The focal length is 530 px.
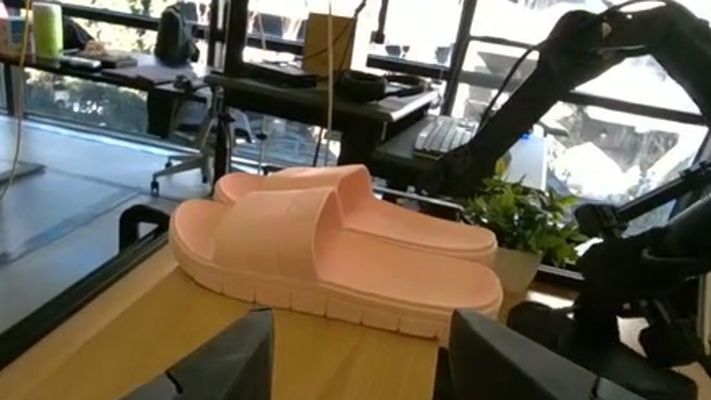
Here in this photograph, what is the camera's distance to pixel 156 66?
2180 millimetres

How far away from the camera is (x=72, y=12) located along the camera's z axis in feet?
10.402

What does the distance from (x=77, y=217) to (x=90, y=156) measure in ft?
2.676

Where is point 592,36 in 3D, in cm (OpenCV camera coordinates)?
(25.0, -17.2, 59.5)

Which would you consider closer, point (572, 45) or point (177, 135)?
point (572, 45)

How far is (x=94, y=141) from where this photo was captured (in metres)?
3.203

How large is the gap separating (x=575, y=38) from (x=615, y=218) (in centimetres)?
20.2

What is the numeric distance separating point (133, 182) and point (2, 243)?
843 millimetres

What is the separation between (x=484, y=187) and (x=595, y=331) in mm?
267

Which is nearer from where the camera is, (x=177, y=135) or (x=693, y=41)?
(x=693, y=41)

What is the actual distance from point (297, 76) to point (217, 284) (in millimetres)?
912

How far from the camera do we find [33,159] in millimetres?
2784

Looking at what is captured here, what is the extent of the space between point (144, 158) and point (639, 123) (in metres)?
2.747

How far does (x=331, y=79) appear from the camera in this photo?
111.3 cm

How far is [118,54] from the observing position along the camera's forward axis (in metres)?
2.132

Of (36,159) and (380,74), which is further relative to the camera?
(36,159)

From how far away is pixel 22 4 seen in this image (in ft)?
10.371

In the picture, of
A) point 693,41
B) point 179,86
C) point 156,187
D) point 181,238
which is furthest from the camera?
point 156,187

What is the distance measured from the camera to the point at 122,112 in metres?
3.234

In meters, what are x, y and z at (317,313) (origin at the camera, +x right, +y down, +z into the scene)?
(-0.026, 0.075, 0.343)

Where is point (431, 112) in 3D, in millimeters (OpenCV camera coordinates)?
(209, -244, 1530)

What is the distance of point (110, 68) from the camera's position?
6.466 ft

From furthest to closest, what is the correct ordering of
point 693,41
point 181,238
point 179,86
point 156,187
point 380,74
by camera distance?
point 156,187 > point 179,86 > point 380,74 > point 693,41 > point 181,238
